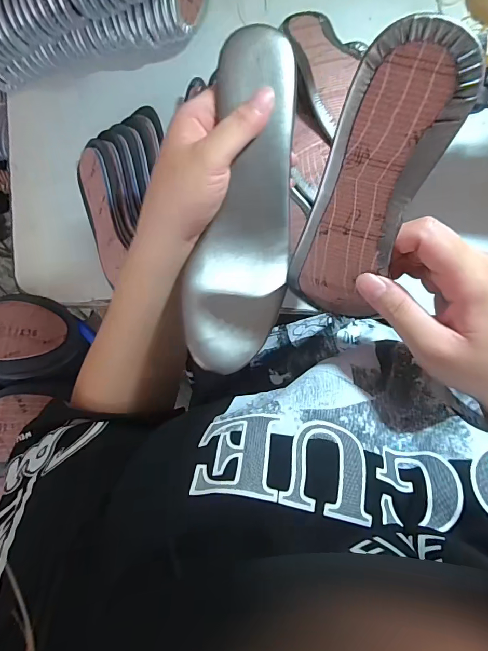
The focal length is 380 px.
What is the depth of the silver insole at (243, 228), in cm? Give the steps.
Edge pixels: (275, 27), (219, 373)
Physical span ≈ 25.5 cm
Apparent span = √((275 − 219)² + (373 − 27)²) = 351 px
Depth = focal length × physical span / apparent span = 380 × 25.5 / 351 = 27.6 cm
